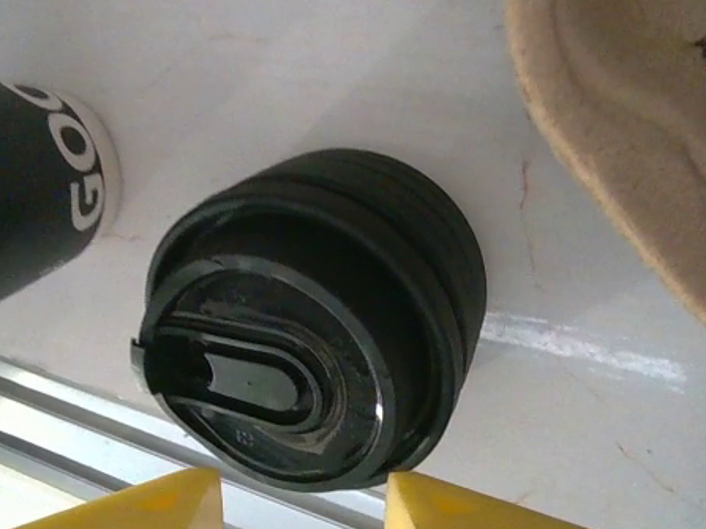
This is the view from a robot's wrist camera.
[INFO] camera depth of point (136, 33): 20.0cm
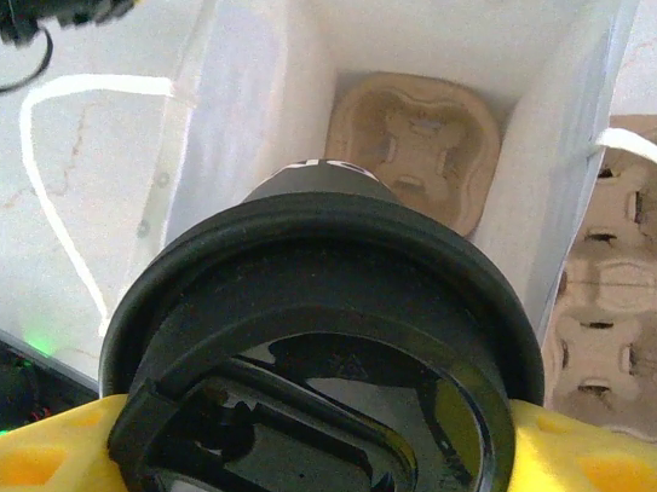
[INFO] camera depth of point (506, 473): 7.9cm
